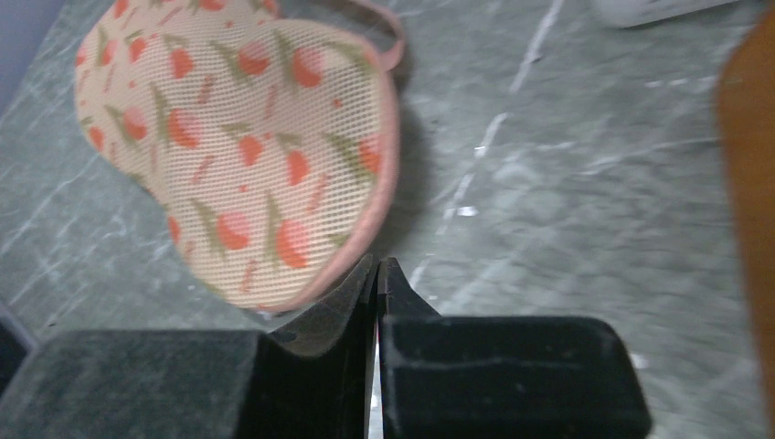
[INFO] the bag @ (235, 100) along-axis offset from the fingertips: 142 millimetres
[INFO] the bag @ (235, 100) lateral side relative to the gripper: Left
